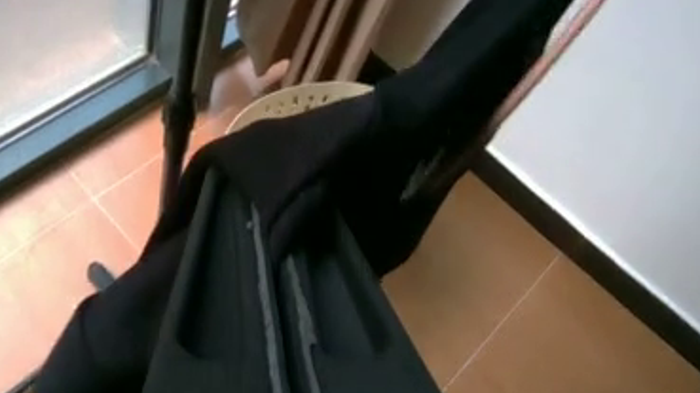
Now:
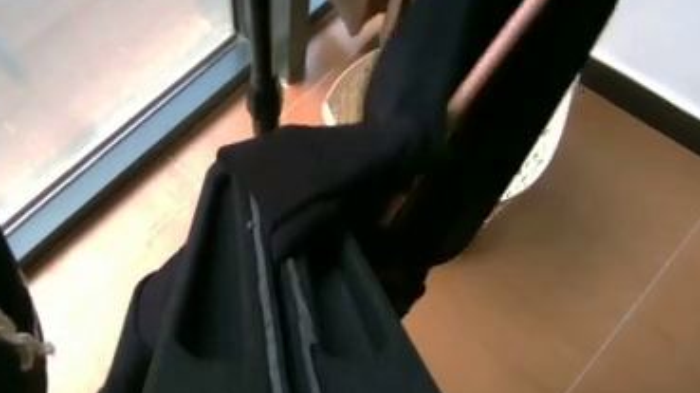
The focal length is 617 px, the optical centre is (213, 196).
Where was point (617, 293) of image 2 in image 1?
[461, 346]
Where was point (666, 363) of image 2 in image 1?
out of view
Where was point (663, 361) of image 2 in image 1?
out of view
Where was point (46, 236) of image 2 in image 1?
out of view
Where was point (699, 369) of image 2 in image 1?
out of view
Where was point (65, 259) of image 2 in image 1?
out of view
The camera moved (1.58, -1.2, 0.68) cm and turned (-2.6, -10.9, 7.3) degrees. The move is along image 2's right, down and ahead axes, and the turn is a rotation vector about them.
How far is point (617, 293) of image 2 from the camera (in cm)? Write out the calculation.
Same point in image 1: (461, 346)
Lens distortion: small
Corrected for the turn = (461, 346) rotated by (2.6, 10.9, -7.3) degrees = (625, 287)
Disparity in x = 625 - 617 = 8 px, too small to triangulate
Depth ~ 124.5 cm
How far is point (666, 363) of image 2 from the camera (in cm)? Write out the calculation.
Same point in image 1: out of view, so can't triangulate
Depth ~ 117.4 cm
